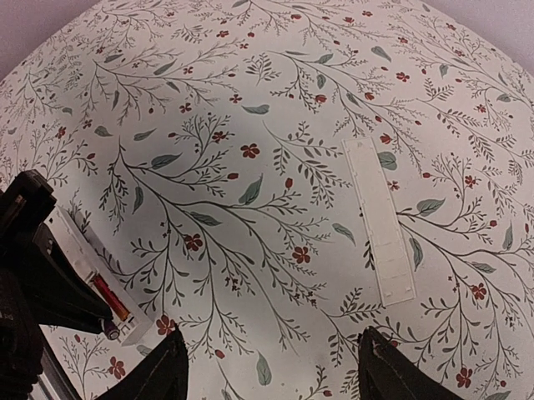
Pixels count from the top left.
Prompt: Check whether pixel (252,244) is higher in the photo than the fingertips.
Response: yes

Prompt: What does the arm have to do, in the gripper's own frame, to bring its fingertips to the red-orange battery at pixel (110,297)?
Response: left: 12.4 centimetres; down: 6.4 centimetres; forward: 7.7 centimetres

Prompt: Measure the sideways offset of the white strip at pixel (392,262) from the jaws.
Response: right: 9.7 centimetres

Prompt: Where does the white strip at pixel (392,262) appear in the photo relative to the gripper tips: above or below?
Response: above

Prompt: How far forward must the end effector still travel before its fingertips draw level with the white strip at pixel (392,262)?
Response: about 10.3 centimetres

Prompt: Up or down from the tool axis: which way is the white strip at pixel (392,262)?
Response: down

